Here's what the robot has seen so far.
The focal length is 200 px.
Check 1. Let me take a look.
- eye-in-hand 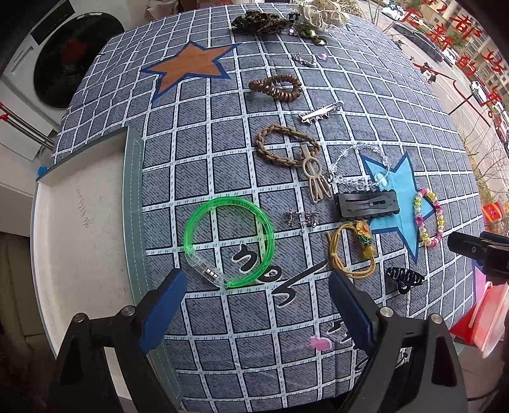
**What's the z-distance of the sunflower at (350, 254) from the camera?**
6.7 inches

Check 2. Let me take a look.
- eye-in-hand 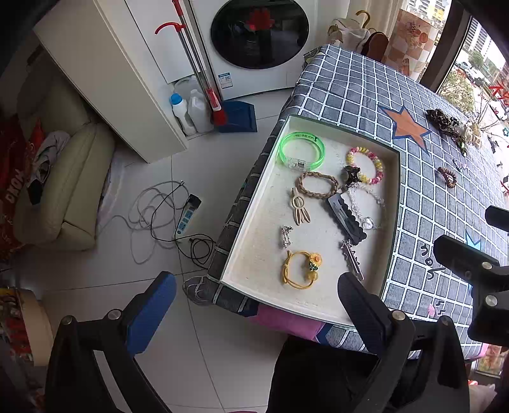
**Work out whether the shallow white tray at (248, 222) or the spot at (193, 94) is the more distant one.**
the spot at (193, 94)

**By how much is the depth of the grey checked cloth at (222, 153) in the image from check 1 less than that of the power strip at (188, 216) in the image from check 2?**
28.2 inches

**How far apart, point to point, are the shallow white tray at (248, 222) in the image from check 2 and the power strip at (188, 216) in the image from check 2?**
27.4 inches

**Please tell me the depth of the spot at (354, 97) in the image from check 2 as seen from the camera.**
13.6 inches

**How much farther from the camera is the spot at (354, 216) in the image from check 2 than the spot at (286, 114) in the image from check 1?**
2.9 inches

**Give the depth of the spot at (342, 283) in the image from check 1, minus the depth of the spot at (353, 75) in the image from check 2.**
-11.4 inches

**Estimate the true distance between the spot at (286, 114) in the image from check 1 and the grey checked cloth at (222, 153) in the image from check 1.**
3.3 inches

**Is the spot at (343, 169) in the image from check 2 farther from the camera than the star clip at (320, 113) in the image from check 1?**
yes

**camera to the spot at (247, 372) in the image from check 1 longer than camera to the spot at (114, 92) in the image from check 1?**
no

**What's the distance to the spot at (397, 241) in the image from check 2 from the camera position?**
10.1 inches

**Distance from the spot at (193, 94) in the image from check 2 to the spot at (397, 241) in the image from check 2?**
42.4 inches

